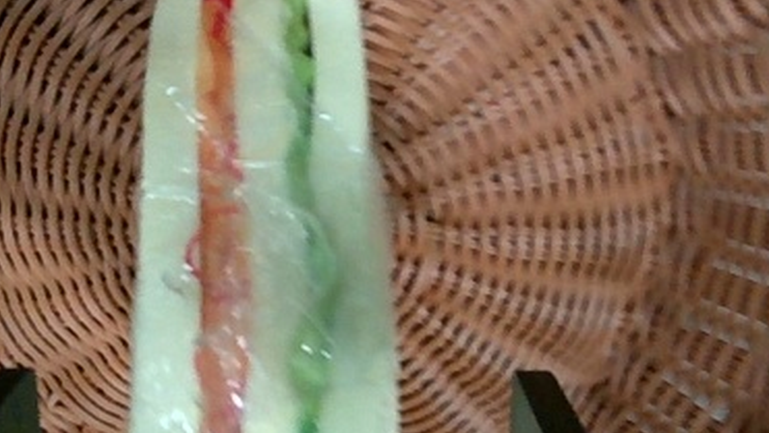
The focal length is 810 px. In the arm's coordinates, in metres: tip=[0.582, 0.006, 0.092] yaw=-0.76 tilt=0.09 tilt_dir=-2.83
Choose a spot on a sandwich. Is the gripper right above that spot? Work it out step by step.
Sandwich: pixel (264, 324)
Where the gripper would land: (281, 381)
Error right in the picture ≈ -0.002 m
Error up in the picture ≈ 0.018 m
Picture right, in the arm's axes = (cos(yaw), sin(yaw)) = (cos(-0.76), sin(-0.76)) = (0.725, -0.689)
Picture up, in the arm's axes = (-sin(yaw), cos(yaw)) = (0.689, 0.725)
Move = error right × picture right + error up × picture up = -0.002 × (0.725, -0.689) + 0.018 × (0.689, 0.725) = (0.011, 0.014) m
Goal = tip + move = (0.582, 0.006) + (0.011, 0.014) = (0.593, 0.020) m
Distance to move = √(0.011² + 0.014²) = 0.018 m
Lined up (within 0.02 m)? 0.018 < 0.02, so yes
